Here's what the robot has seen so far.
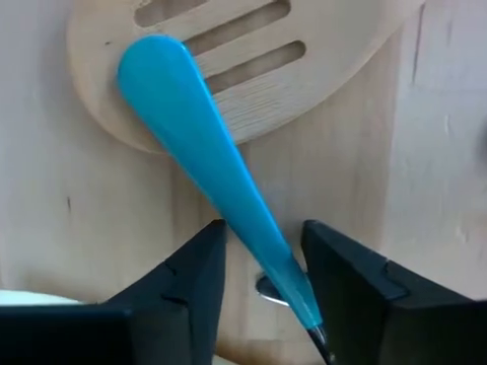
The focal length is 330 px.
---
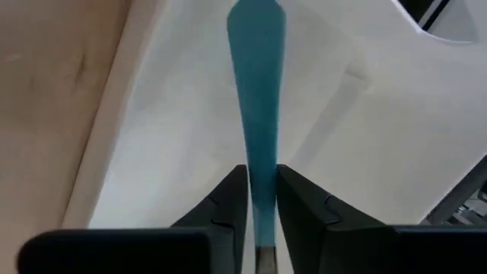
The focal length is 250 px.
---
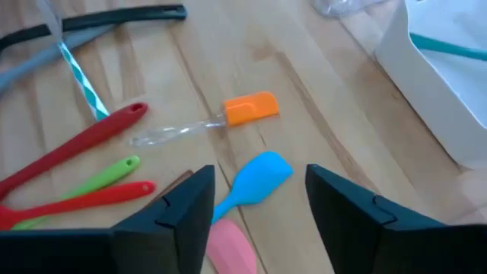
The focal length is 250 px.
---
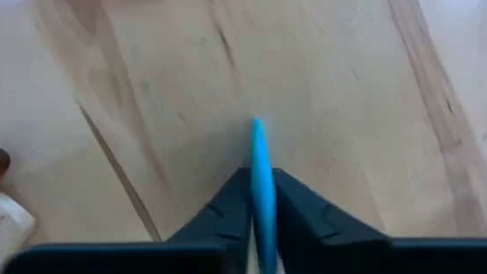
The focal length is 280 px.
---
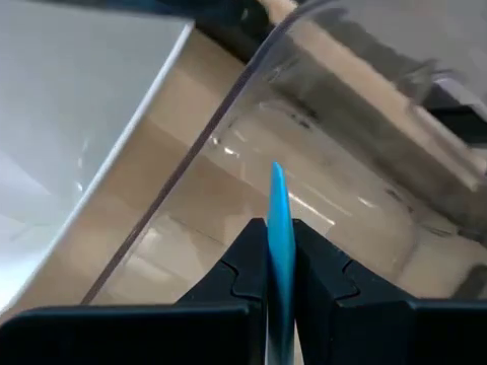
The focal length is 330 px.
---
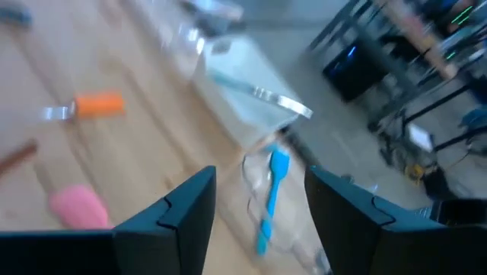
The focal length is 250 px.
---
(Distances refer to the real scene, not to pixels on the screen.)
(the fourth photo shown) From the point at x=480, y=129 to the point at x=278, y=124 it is 0.076 meters.
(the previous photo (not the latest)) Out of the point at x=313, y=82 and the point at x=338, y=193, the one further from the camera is the point at x=338, y=193.
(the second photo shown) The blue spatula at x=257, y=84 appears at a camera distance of 0.077 meters.
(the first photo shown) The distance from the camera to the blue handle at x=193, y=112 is 0.082 meters.
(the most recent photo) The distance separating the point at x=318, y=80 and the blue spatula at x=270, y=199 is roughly 2.475 meters.
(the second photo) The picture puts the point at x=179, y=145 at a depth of 0.131 meters.
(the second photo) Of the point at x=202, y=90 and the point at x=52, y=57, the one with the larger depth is the point at x=202, y=90.
